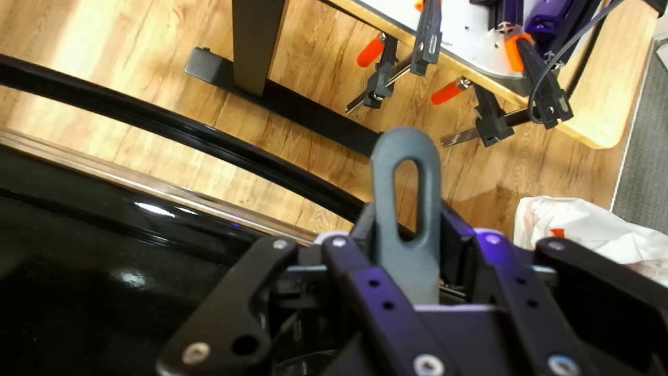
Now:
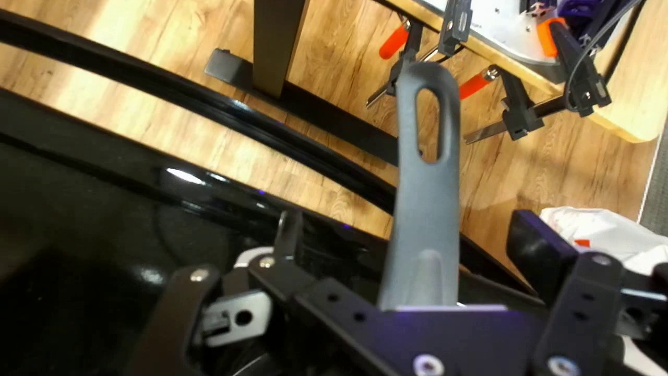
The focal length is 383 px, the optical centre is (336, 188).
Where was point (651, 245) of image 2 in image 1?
[620, 233]
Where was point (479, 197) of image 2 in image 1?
[460, 189]
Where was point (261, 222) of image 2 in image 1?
[242, 255]
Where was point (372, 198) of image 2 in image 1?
[346, 214]
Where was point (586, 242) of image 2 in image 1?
[561, 231]
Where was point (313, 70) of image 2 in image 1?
[294, 66]
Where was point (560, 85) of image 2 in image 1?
[526, 99]
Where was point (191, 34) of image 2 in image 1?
[170, 32]
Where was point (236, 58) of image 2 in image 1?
[216, 57]
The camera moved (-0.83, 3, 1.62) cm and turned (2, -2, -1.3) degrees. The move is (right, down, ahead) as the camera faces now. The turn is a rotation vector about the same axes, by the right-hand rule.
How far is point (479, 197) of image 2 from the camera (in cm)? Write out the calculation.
Same point in image 1: (460, 189)
Lens distortion: small
Corrected for the turn = (460, 189) rotated by (-2, 2, 1.3) degrees = (475, 205)
Parallax in y = 205 - 197 = 8 px, too small to triangulate
Estimated depth ≈ 130.8 cm
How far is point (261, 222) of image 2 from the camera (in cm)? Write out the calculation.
Same point in image 1: (242, 255)
Lens distortion: small
Corrected for the turn = (242, 255) rotated by (-2, 2, 1.3) degrees = (254, 266)
Parallax in y = 266 - 222 = 44 px
Pixels from centre = 266 - 188 = 78 px
Depth = (focal length * move down - pixels from centre * move ahead) / parallax = (383 * 3 - 78 * 1.62) / 44 = (1149 - 126.36) / 44 = 1022.64 / 44 = 23.2 cm
